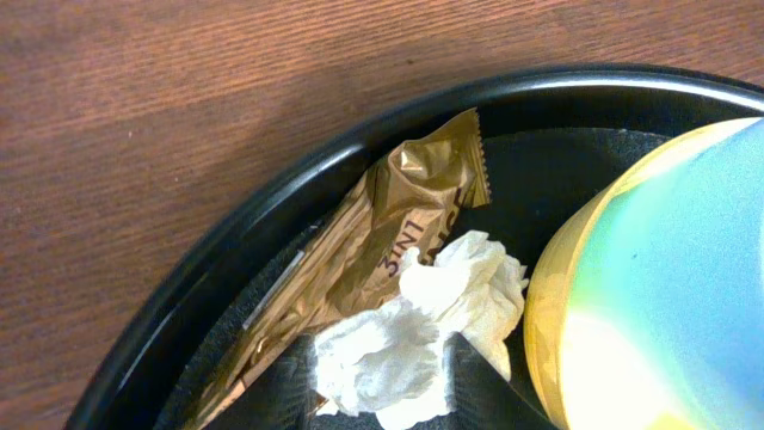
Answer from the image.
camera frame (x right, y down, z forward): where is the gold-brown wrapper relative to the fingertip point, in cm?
[1.4, -4.4, 2.1]

